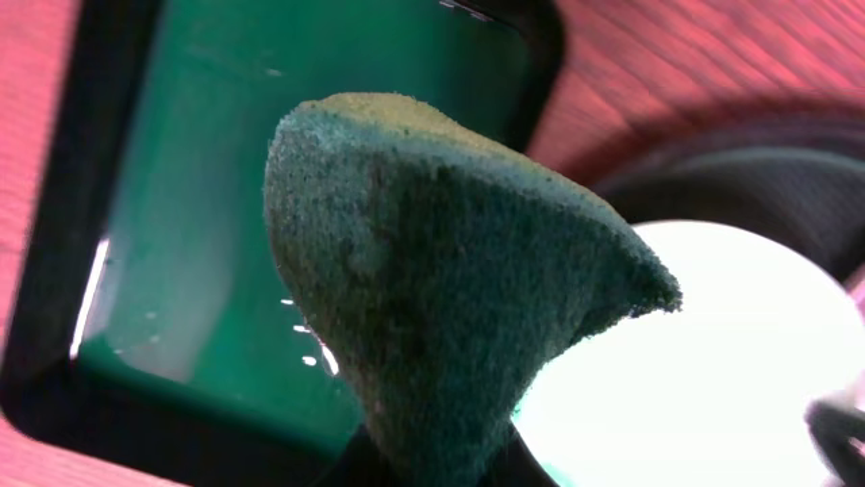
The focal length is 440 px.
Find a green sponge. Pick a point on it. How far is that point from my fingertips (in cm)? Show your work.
Where the fingertips would meet: pixel (431, 399), depth ≈ 9.5 cm
Green sponge: pixel (461, 263), depth ≈ 6.1 cm
Forward = object depth − fingertip depth = 6.1 − 9.5 = -3.4 cm
Right of the fingertips ≈ 0.5 cm
Down from the fingertips ≈ -3.1 cm
Distance = √(forward² + right² + down²) = √((-3.4)² + 0.5² + (-3.1)²) = 4.6 cm
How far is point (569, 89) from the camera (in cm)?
22.2
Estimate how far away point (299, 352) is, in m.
0.245
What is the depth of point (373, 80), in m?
0.215
